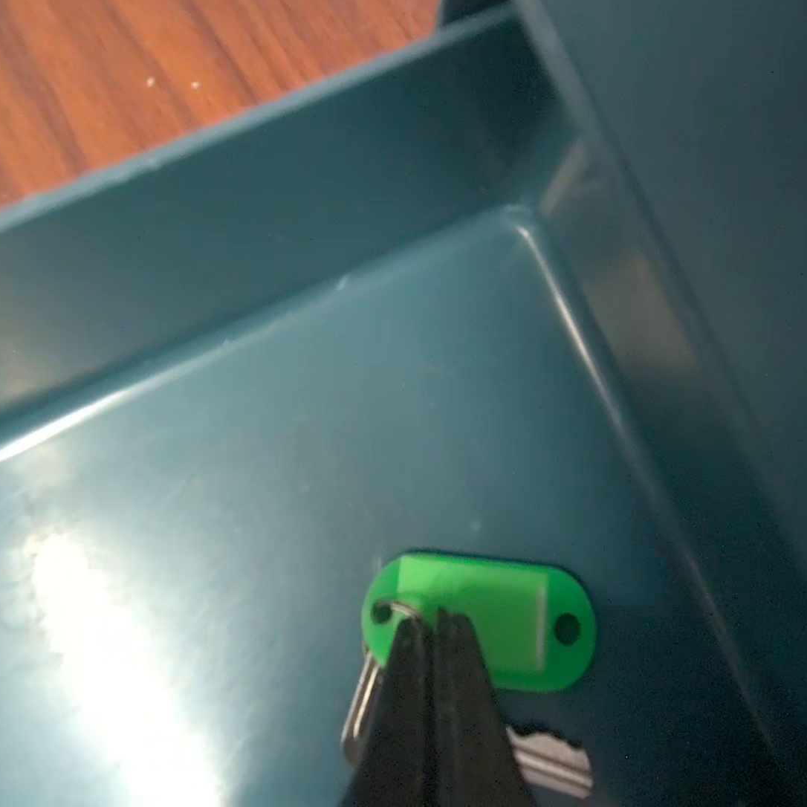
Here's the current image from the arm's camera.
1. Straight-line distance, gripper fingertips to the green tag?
26 millimeters.
